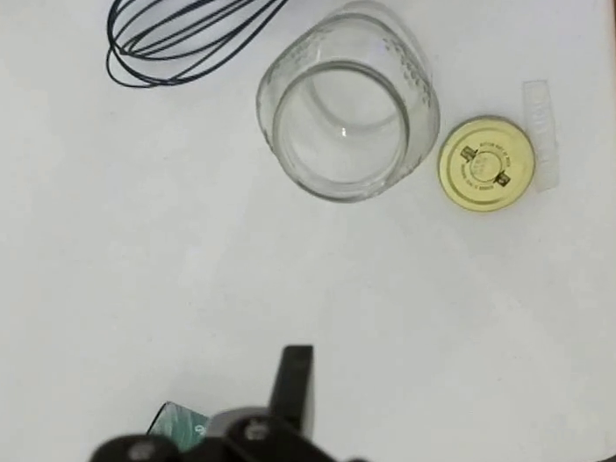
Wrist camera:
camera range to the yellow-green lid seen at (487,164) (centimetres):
44.7
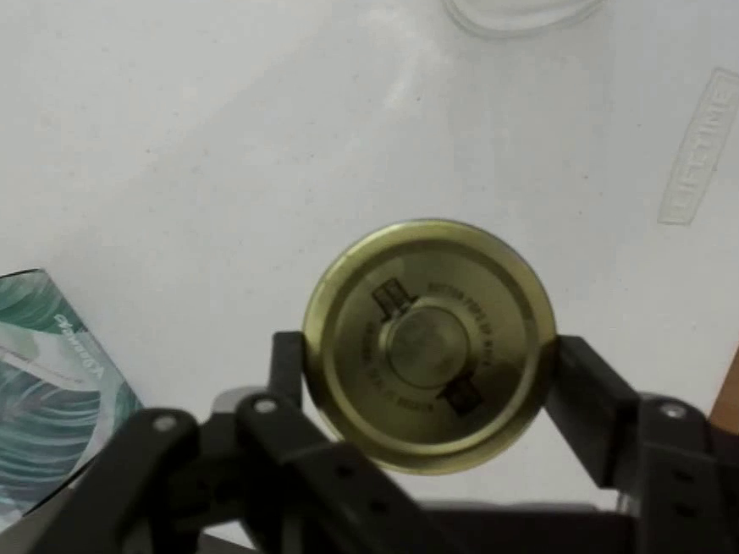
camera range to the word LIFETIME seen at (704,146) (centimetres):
30.9
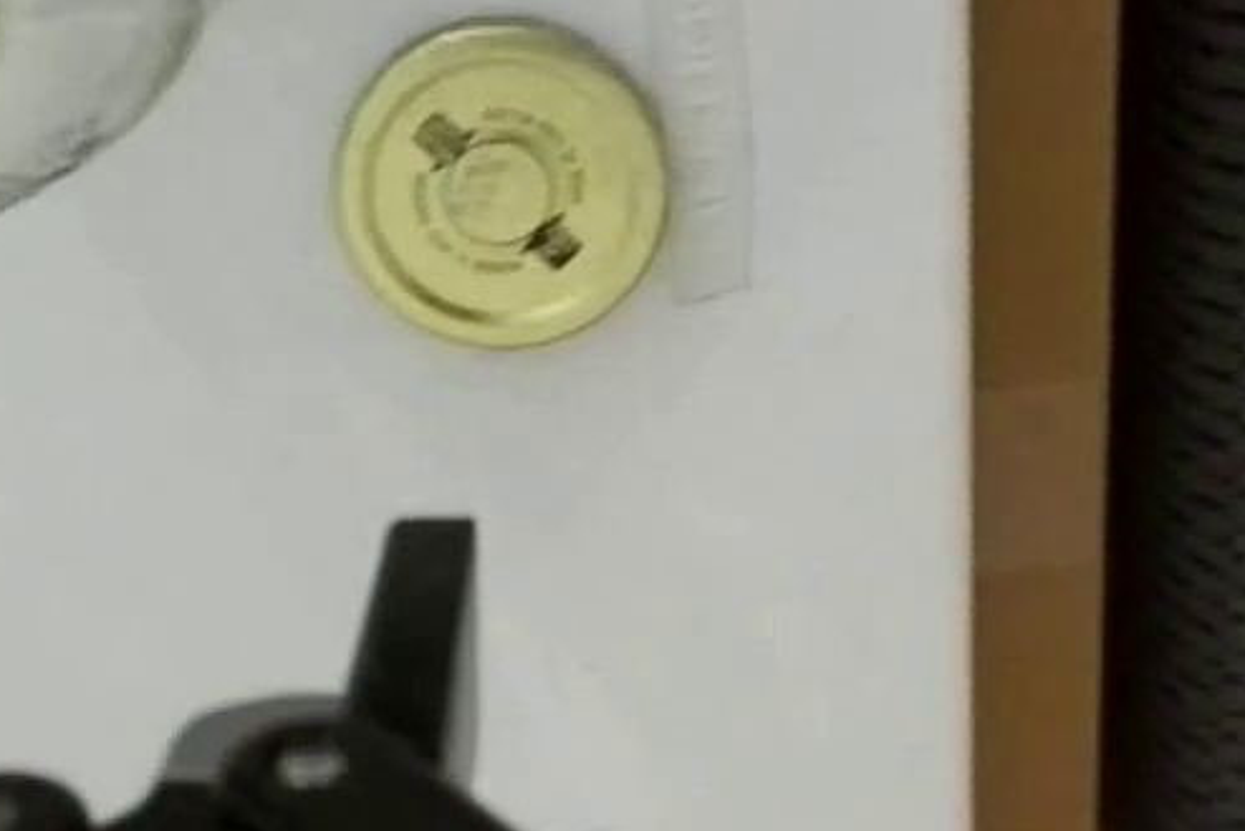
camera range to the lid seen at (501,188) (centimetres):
36.3
